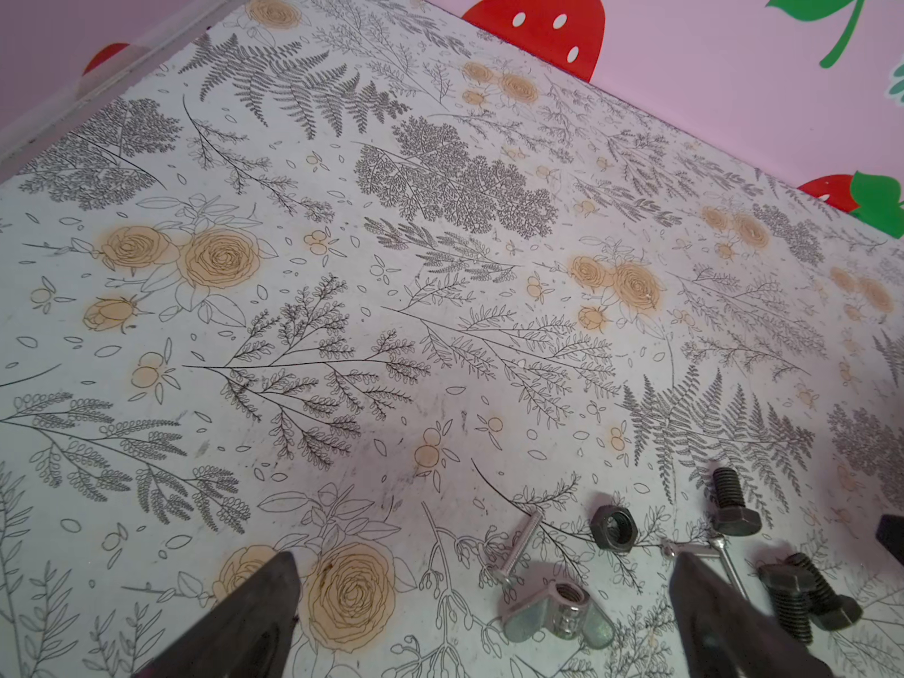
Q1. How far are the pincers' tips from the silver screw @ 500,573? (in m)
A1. 0.10 metres.

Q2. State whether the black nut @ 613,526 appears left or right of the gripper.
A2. Right.

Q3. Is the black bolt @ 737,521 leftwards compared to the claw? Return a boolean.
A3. False

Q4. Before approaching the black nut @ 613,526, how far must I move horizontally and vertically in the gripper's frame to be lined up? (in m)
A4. Right 0.07 metres / down 0.09 metres.

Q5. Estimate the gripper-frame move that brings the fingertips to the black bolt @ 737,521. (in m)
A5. Right 0.14 metres / down 0.08 metres / forward 0.08 metres.

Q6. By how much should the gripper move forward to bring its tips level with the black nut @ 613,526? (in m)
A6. 0.08 metres.

